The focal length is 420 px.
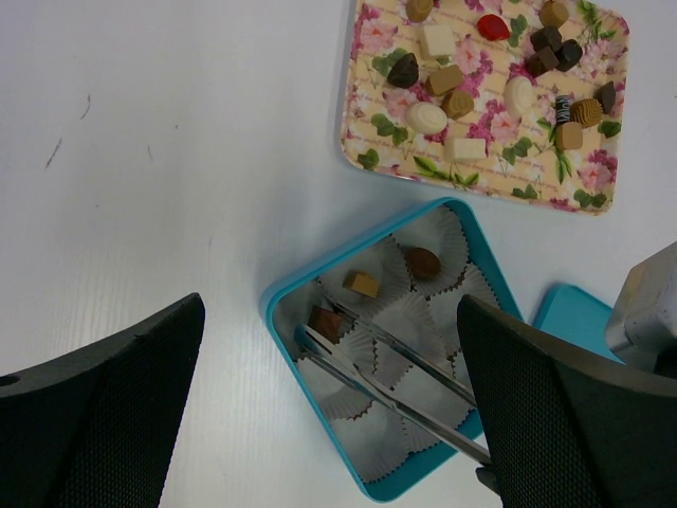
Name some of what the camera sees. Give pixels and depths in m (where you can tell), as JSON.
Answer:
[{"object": "flower tray", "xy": [351, 106], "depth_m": 0.356}, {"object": "teal box", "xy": [277, 307]}, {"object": "dark chocolate", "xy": [325, 321], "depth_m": 0.331}]

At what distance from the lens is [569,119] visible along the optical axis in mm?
412

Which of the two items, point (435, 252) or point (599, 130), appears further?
point (599, 130)

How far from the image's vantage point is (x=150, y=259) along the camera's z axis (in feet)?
1.03

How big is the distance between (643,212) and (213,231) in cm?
45.2

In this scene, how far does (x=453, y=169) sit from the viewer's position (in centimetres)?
38.4

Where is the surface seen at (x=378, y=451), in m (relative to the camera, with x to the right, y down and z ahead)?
(0.033, 0.165, 0.349)

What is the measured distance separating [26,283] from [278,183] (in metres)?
0.20

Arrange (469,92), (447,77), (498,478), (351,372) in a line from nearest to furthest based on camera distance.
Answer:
1. (498,478)
2. (351,372)
3. (447,77)
4. (469,92)

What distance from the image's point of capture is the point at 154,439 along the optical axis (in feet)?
0.36

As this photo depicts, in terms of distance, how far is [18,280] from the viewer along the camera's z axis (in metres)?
0.29

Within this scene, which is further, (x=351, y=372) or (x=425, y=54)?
(x=425, y=54)

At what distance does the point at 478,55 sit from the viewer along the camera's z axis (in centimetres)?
38.9

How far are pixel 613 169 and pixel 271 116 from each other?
0.35 metres

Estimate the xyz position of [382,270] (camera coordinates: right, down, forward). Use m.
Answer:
(0.037, 0.012, 0.362)

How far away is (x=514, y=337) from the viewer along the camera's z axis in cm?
10.5

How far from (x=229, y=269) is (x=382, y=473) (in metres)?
0.21

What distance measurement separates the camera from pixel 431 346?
350mm
